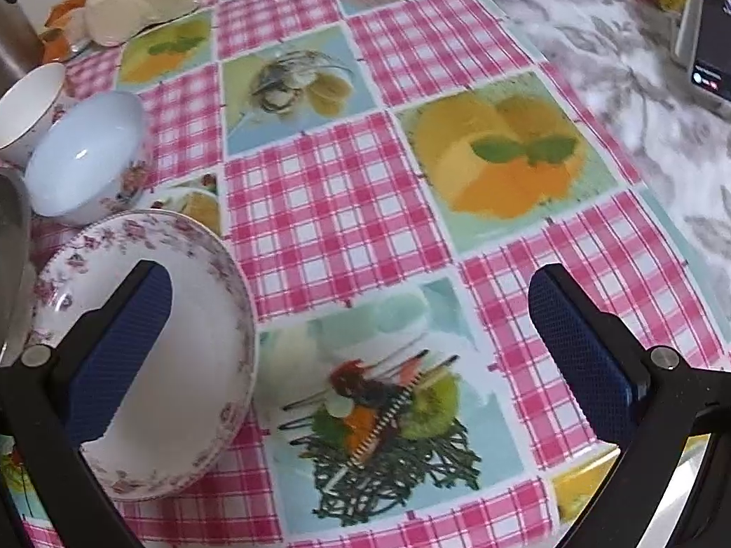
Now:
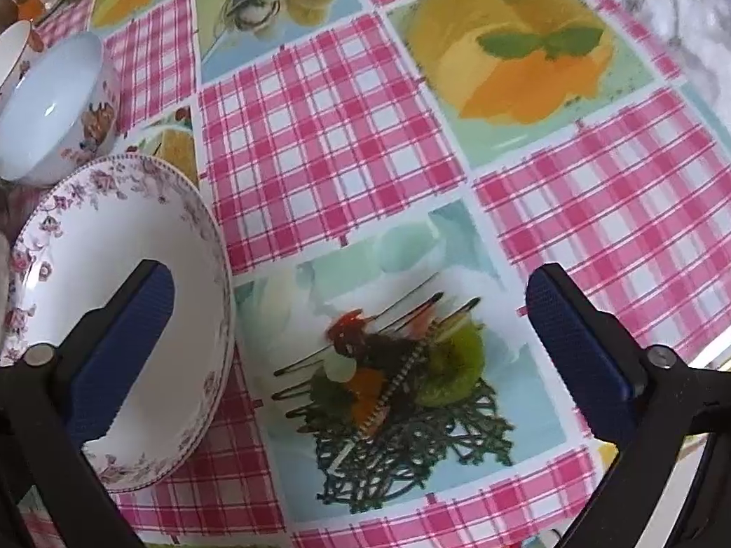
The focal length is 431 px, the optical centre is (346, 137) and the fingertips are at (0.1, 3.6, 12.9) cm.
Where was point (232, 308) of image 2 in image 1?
[255, 352]
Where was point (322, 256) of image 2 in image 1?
[329, 315]
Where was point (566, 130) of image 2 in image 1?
[538, 225]
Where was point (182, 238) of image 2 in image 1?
[207, 288]
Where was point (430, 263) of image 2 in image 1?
[419, 327]
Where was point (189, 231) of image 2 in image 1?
[214, 283]
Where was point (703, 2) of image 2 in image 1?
[670, 114]
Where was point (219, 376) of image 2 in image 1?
[237, 407]
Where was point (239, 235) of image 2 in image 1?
[258, 291]
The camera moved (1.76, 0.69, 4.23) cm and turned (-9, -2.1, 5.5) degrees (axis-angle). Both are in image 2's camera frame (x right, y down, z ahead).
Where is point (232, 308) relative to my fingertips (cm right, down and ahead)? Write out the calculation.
Same point in image 1: (255, 352)
Lens distortion: large, but it mostly cancels out here
With the camera's turn undone = (255, 352) rotated by (9, 2.1, -5.5) degrees = (293, 278)
Disparity in x = 293 − 232 = 61 px
Pixels from centre = 293 − 346 = -53 px
Depth = (focal length × move right − pixels from centre × move ahead) ÷ disparity = (431 × 1.76 − (-53) × 4.23) ÷ 61 = (758.56 − (-224.19)) ÷ 61 = 982.75 ÷ 61 = 16.1 cm
Right of the camera ≈ -4.6 cm
Down from the camera ≈ 6.9 cm
Offset = (right, down, depth) − fingertips = (-4.6, 6.9, 16.1) − (0.1, 3.6, 12.9) = (-4.7, 3.3, 3.2) cm
Would closing now pinch that exact spot? no
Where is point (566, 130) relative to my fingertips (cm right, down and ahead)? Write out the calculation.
Same point in image 1: (538, 225)
Lens distortion: too large to triangulate
Estimated depth ≈ 18.1 cm
Right of the camera ≈ 10.2 cm
Down from the camera ≈ -0.3 cm
Offset = (right, down, depth) − fingertips = (10.2, -0.3, 18.1) − (0.1, 3.6, 12.9) = (10.1, -3.9, 5.2) cm
Would closing now pinch that exact spot? no
